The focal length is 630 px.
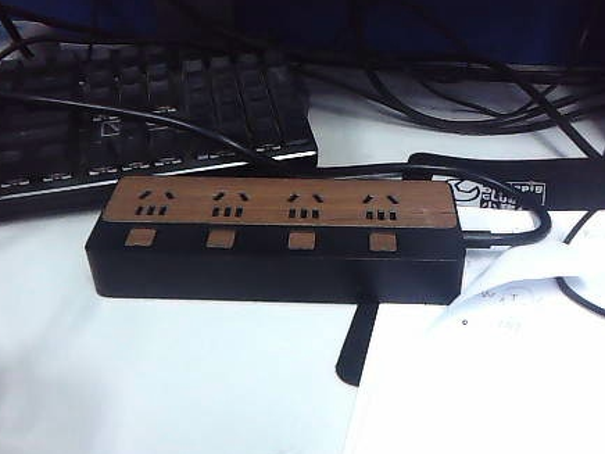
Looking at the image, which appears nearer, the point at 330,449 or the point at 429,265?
the point at 330,449

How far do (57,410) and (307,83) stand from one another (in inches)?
13.08

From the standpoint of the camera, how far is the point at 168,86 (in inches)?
16.72

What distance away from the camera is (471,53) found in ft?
1.70

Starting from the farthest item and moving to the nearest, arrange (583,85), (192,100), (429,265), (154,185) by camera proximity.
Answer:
(583,85) > (192,100) > (154,185) > (429,265)

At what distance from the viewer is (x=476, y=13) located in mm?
531

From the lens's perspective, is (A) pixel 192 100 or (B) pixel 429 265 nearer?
(B) pixel 429 265

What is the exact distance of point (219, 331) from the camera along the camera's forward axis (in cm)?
32.0

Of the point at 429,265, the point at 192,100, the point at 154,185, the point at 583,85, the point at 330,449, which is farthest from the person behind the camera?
the point at 583,85

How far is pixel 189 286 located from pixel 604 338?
0.21m

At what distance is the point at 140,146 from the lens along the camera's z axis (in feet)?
1.26

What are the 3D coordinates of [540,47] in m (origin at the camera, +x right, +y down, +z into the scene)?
(0.206, -0.155, 0.542)

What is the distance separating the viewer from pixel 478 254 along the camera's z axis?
1.164 feet

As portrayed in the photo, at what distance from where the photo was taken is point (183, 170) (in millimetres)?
380

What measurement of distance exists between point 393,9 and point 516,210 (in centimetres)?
23.4

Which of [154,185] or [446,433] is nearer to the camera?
[446,433]

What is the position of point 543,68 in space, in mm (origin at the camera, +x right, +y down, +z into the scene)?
(211, -138, 548)

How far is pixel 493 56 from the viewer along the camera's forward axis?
0.55 m

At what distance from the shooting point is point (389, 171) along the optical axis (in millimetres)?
421

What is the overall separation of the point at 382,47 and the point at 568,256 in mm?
285

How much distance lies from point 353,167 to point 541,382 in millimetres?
186

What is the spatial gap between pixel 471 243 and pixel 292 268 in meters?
0.10

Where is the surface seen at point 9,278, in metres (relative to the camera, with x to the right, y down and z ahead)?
(-0.161, 0.028, 0.353)
